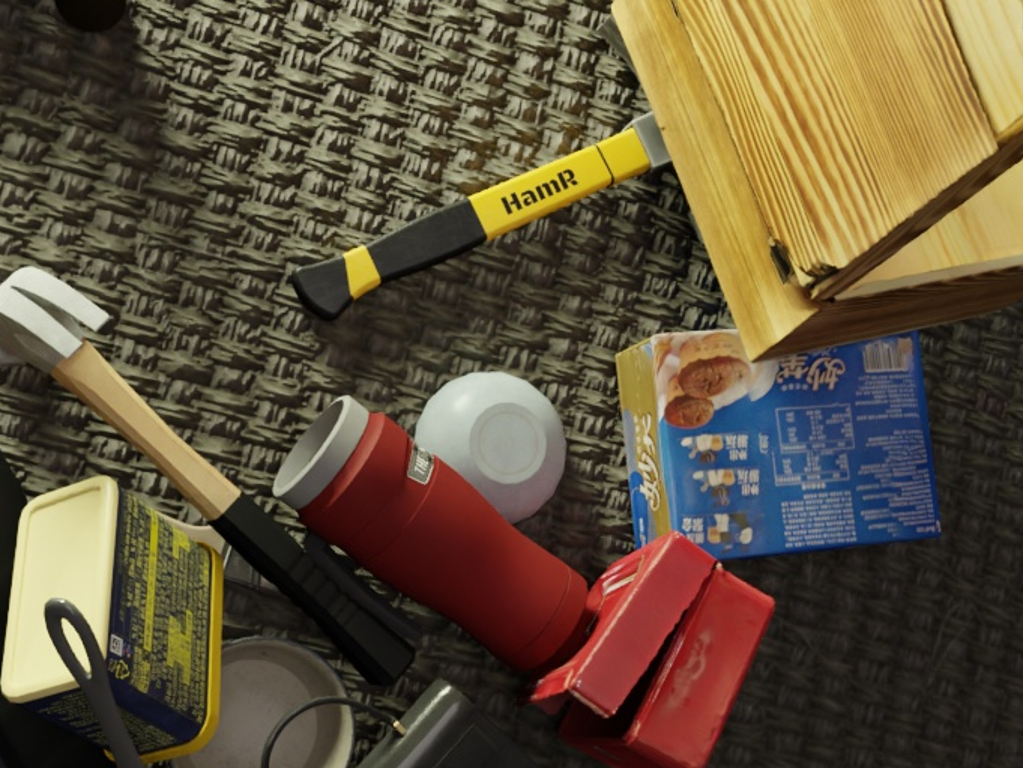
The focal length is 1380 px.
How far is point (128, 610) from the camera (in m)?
0.746
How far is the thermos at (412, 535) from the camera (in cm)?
87.4
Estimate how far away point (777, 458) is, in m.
0.920
